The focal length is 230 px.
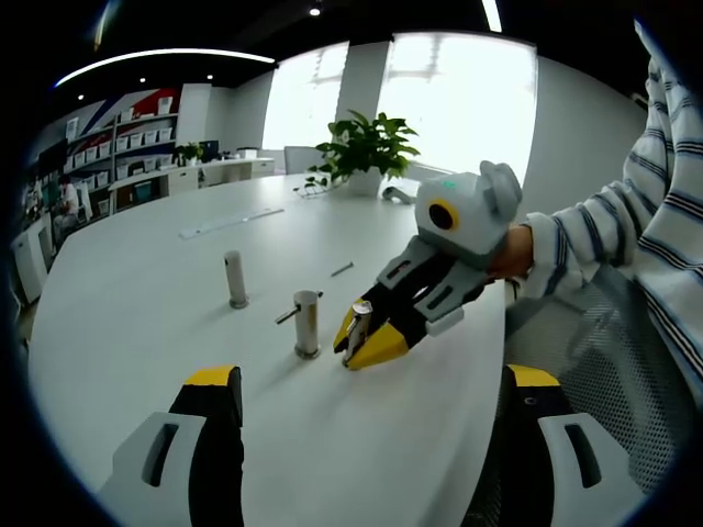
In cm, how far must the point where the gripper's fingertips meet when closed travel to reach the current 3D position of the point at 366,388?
7.9

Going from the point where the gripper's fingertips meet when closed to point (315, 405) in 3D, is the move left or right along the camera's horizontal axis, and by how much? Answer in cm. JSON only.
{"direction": "left", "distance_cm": 4.4}

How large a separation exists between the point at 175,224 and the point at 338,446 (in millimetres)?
595

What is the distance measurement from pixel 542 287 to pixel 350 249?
32.1 centimetres

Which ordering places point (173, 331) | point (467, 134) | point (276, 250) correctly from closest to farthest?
point (173, 331)
point (276, 250)
point (467, 134)

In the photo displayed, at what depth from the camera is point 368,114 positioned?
2.371 m

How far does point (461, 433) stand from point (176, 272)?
41.2cm

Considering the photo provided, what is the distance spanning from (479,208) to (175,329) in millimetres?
310

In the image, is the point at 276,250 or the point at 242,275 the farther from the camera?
the point at 276,250

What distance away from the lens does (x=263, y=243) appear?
0.398m

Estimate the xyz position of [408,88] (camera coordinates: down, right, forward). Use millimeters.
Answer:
(-2078, 467, 2061)

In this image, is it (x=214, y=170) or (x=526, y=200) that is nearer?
(x=526, y=200)

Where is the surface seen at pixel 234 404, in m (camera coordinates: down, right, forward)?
(0.054, -0.053, 0.071)

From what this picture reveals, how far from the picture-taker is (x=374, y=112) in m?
2.330

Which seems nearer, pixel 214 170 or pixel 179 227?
pixel 179 227

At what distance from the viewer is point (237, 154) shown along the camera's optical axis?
3046mm

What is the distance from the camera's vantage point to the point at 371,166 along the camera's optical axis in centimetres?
85.2

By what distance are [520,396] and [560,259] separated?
0.180 meters

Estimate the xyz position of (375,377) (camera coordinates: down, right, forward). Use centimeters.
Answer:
(9.7, 0.7, 19.4)

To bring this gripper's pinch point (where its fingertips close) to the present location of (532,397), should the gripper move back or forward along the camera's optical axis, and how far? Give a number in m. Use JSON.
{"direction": "back", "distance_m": 0.049}

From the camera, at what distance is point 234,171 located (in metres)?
2.892

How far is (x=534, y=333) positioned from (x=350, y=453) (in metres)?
0.280

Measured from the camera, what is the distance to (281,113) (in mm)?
3170

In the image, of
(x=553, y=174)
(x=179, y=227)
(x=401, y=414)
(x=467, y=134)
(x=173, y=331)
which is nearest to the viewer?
(x=401, y=414)

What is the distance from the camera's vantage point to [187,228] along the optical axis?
0.414 meters

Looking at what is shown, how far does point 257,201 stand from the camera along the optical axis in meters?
0.660

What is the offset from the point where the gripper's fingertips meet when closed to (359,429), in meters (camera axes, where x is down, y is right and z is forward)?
(0.063, -0.009, 0.030)
